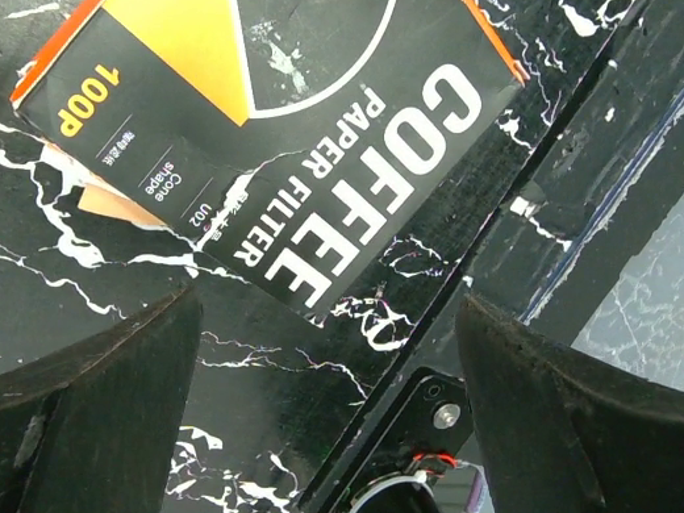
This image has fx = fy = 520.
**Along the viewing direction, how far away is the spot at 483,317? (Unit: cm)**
12.3

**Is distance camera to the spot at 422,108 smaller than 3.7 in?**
no

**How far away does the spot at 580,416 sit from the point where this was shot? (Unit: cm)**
7.6

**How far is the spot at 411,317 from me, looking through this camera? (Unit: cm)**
30.8

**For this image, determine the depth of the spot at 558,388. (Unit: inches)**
3.3

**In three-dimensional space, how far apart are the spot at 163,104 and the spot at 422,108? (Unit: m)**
0.094

